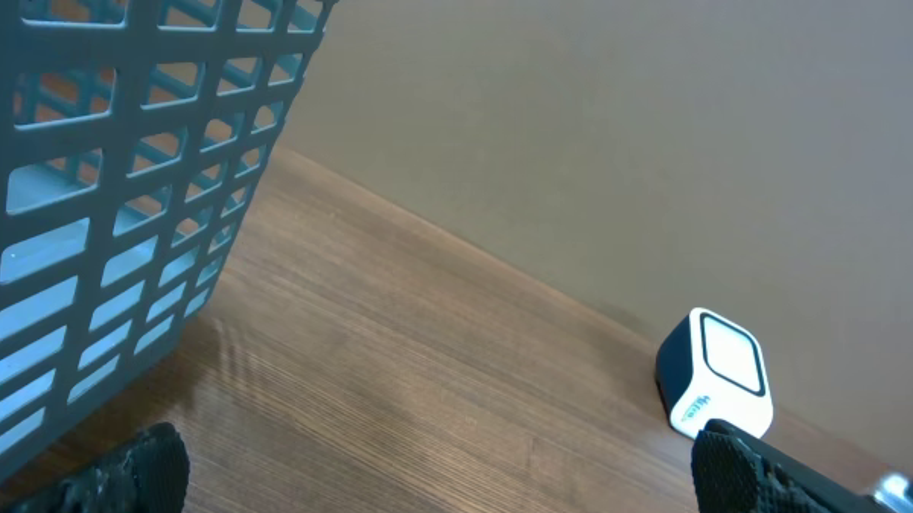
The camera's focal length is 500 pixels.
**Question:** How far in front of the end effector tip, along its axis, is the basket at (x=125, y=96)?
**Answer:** The basket at (x=125, y=96) is 65 millimeters ahead.

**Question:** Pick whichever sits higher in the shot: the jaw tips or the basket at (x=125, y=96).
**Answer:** In the shot, the basket at (x=125, y=96) appears higher than the jaw tips.

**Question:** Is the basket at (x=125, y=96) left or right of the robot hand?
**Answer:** Left.

